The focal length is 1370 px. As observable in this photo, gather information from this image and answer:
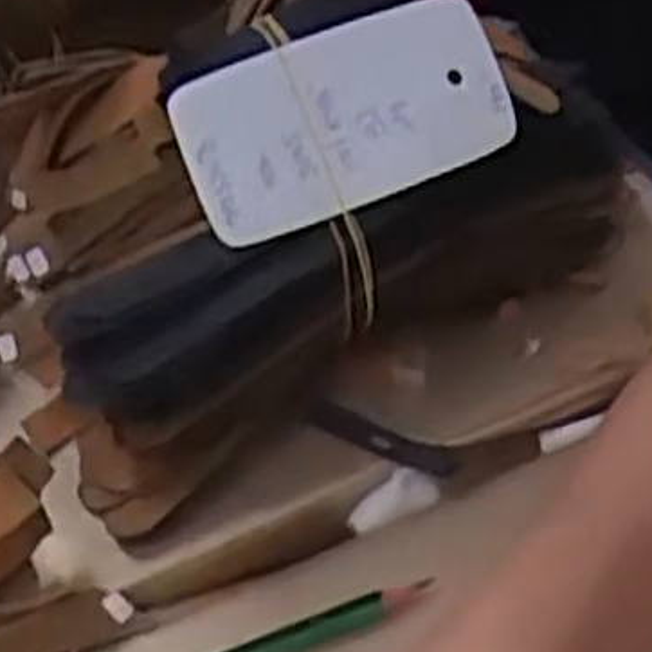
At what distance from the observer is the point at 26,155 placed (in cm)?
45.1

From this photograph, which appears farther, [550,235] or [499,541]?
[550,235]

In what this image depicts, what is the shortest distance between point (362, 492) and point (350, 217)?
3.34 inches

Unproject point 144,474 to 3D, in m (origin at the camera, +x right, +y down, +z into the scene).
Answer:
(-0.054, 0.044, 0.412)

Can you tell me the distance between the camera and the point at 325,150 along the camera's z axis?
421mm

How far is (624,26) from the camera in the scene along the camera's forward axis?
0.82 m

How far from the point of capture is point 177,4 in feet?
1.77

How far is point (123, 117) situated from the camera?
455mm

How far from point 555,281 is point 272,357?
11.7 cm

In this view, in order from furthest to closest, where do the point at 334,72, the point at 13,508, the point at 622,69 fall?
the point at 622,69
the point at 334,72
the point at 13,508

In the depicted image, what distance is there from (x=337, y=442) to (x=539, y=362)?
7.4cm

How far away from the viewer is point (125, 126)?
45.6 cm

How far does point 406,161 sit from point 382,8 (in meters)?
0.05

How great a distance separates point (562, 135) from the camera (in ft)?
1.47

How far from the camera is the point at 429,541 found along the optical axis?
0.41 metres

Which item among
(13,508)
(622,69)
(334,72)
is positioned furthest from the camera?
(622,69)

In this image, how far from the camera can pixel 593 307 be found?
1.543 feet

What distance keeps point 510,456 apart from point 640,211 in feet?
0.35

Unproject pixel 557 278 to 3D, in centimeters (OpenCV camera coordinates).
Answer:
(8.1, -1.7, 47.4)

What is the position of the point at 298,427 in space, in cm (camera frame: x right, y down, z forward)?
(-0.9, 3.2, 43.6)

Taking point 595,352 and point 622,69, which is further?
point 622,69

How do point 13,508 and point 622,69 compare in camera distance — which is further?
point 622,69

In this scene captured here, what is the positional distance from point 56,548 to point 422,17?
19.7cm
